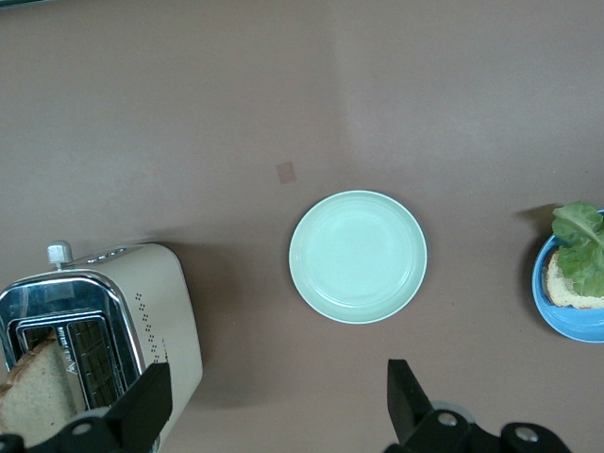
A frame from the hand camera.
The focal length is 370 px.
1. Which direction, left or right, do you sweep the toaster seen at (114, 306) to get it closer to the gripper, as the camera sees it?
right
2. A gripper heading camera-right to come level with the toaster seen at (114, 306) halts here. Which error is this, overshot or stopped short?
overshot
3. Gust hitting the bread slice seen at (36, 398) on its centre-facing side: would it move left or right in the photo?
left
